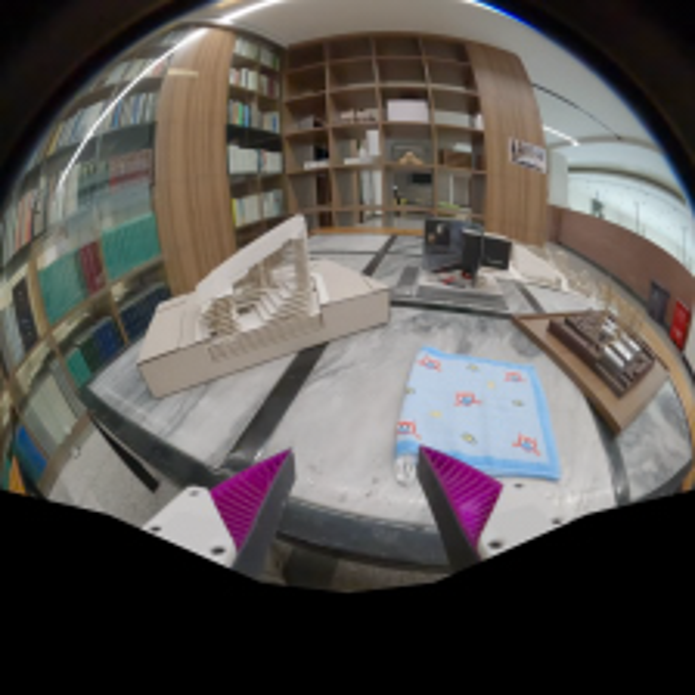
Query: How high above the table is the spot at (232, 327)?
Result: Its height is 93 mm.
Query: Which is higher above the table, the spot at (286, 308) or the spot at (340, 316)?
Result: The spot at (286, 308) is higher.
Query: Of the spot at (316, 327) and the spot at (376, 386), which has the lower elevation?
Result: The spot at (376, 386) is lower.
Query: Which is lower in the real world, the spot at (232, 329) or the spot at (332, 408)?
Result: It's the spot at (332, 408).
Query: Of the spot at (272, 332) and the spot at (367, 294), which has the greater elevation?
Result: The spot at (367, 294) is higher.
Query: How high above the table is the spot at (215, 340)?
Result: It's 77 mm up.
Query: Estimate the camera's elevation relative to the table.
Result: It's 297 mm up.
